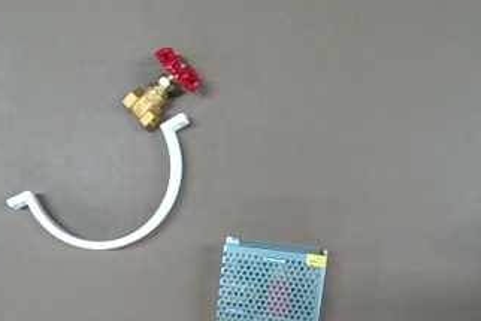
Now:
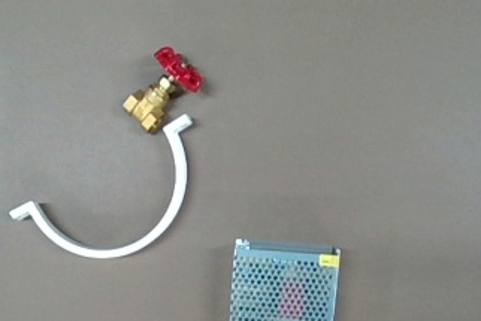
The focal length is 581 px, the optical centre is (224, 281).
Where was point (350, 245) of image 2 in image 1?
[337, 247]
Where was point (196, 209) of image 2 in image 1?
[189, 206]
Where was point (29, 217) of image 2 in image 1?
[25, 206]
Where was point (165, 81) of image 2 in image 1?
[164, 80]
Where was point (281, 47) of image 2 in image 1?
[278, 53]
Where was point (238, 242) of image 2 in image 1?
[228, 240]
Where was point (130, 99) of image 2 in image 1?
[130, 96]
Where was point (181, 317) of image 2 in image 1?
[170, 311]
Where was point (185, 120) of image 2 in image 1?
[183, 119]
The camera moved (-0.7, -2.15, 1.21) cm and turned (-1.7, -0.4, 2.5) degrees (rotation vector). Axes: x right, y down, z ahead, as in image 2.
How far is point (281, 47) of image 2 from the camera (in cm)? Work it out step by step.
Same point in image 1: (278, 53)
Lens distortion: small
Corrected for the turn = (278, 53) rotated by (1.7, 0.4, -2.5) degrees = (272, 30)
Shift in y = 30 - 47 = -17 px
Pixels from centre = 30 - 281 = -251 px
Depth = (focal length · move down - pixels from centre · move ahead) / shift = (581 · (-2.15) - (-251) · 1.21) / (-17) = (-1249.15 - (-303.71)) / (-17) = -945.44 / (-17) = 55.6 cm
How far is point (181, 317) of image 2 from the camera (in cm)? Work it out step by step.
Same point in image 1: (170, 311)
Lens distortion: small
Corrected for the turn = (170, 311) rotated by (1.7, 0.4, -2.5) degrees = (175, 296)
Shift in y = 296 - 317 = -21 px
Pixels from centre = 296 - 281 = 15 px
Depth = (focal length · move down - pixels from centre · move ahead) / shift = (581 · (-2.15) - 15 · 1.21) / (-21) = (-1249.15 - 18.15) / (-21) = -1267.3 / (-21) = 60.3 cm
